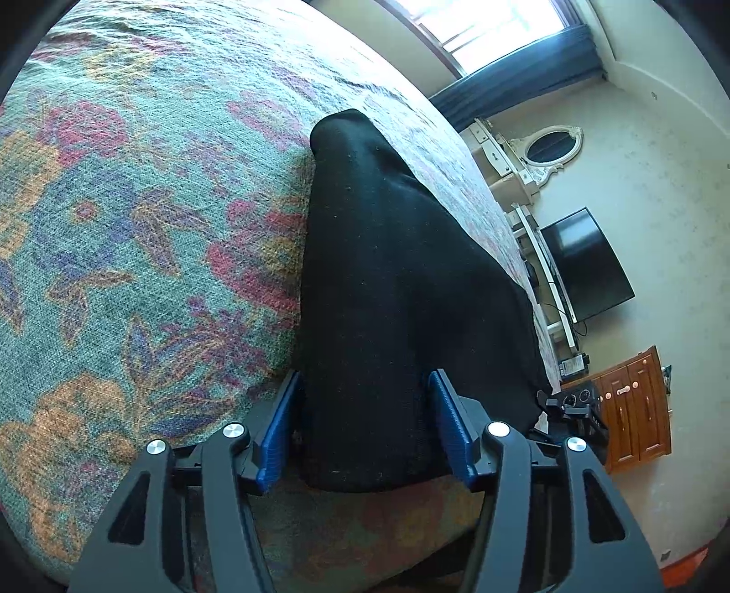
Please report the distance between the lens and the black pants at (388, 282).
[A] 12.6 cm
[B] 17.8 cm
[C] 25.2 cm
A

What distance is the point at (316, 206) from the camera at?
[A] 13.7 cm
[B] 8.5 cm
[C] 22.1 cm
A

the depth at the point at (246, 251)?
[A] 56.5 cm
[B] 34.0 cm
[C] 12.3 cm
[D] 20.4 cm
C

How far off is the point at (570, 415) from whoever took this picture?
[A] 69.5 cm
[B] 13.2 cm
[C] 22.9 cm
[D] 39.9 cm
C

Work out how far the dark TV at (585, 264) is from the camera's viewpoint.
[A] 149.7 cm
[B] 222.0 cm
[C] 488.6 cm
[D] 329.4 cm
A

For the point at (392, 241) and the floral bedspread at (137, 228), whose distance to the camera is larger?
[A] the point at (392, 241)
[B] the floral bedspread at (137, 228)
A

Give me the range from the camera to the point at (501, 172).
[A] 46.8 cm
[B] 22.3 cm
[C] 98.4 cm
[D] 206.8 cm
D

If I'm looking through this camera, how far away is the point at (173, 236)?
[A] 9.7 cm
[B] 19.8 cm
A

